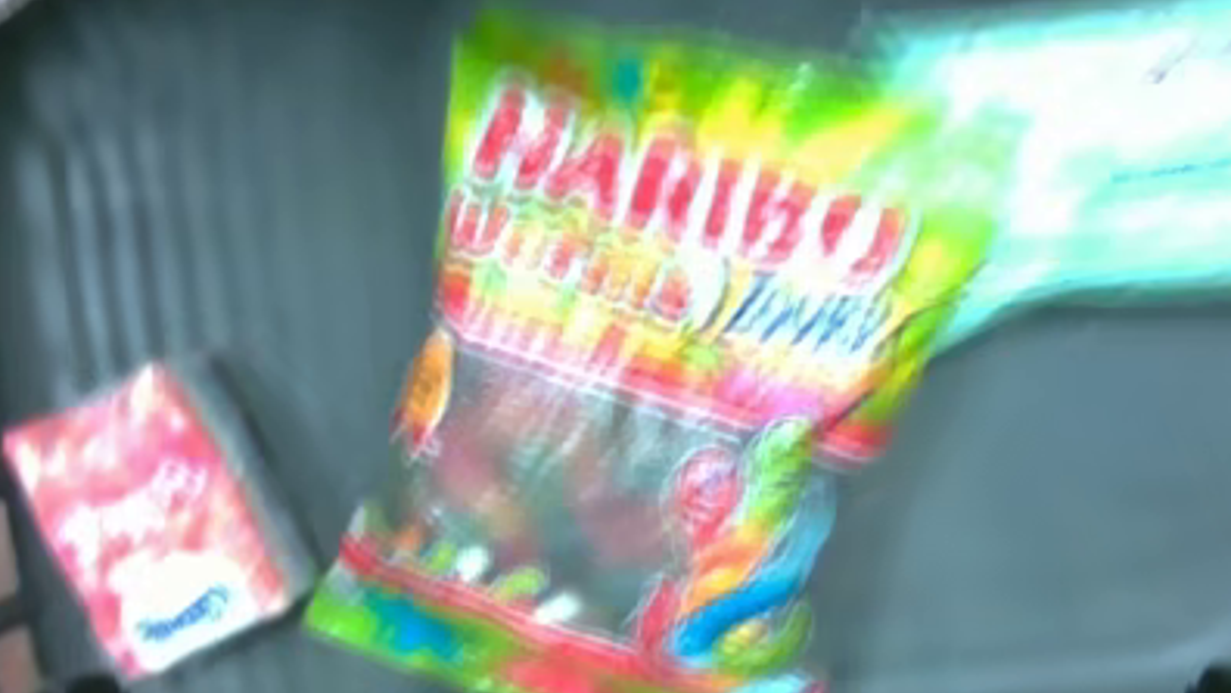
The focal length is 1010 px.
The physical width of the red packet located at (175, 542) comes out to 54 millimetres.
Between the red packet located at (175, 542) and the teal packet located at (1210, 94), the distance is 278 millimetres.
